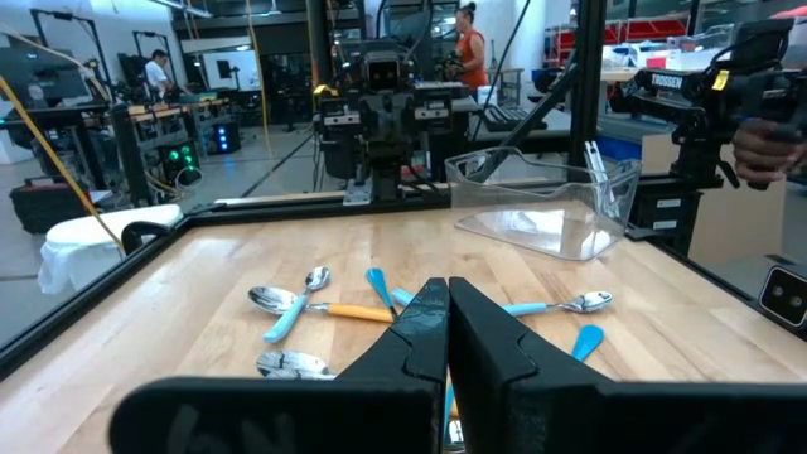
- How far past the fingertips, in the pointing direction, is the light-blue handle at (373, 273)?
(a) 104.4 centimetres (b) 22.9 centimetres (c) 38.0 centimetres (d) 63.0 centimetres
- c
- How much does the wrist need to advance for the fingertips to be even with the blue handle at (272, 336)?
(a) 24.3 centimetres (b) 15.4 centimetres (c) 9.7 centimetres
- a
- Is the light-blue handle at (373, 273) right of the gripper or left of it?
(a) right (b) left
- b
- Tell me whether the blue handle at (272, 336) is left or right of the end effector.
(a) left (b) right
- a
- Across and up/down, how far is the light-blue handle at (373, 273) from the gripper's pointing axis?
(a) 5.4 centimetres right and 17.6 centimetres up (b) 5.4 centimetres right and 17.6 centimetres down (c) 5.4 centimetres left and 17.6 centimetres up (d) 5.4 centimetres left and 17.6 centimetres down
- d
